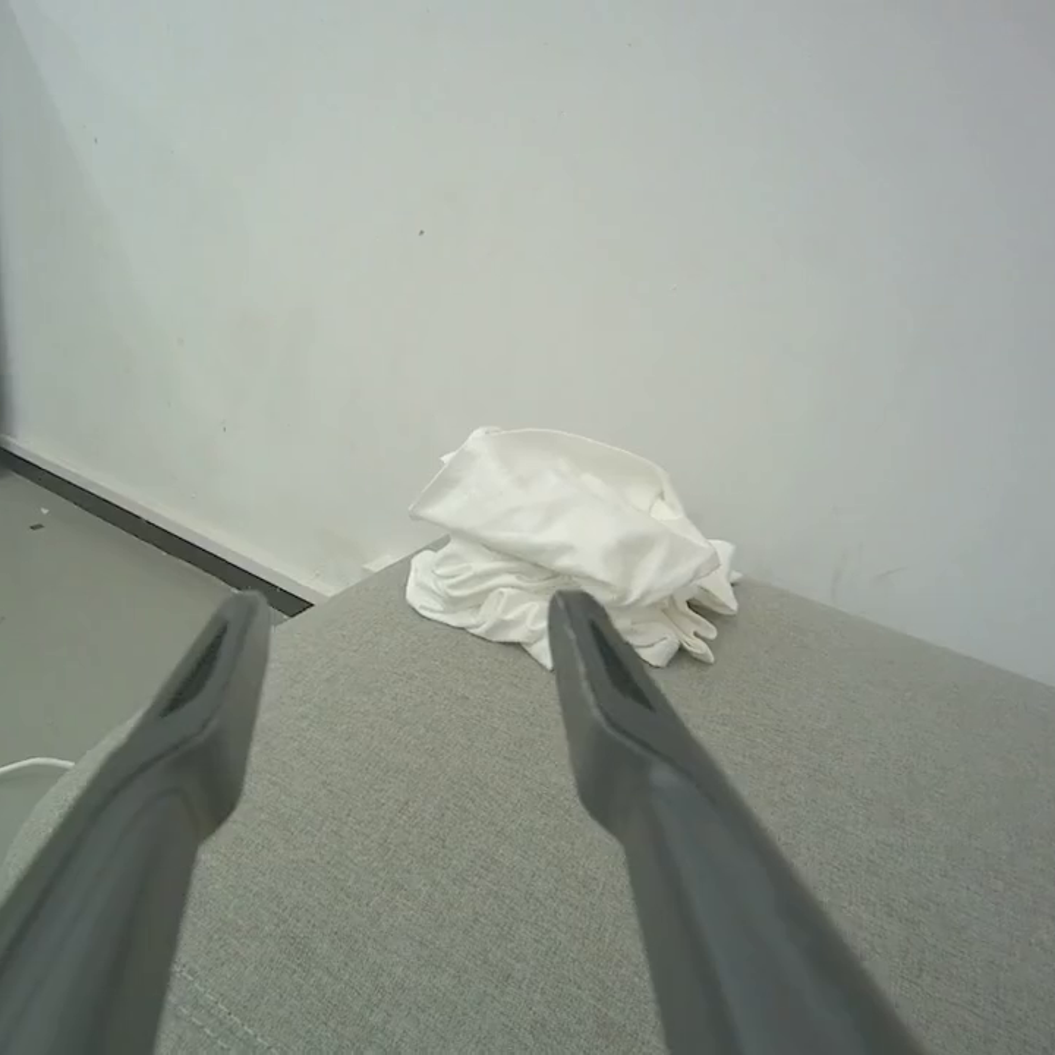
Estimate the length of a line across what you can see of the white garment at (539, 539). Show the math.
Real span ≈ 17.9 cm
Edges: (423, 490), (693, 605)
Span in pixels = √((693 - 423)² + (605 - 490)²) = 293 px
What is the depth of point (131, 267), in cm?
111.6
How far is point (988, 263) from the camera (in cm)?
54.8
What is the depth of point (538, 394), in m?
0.798
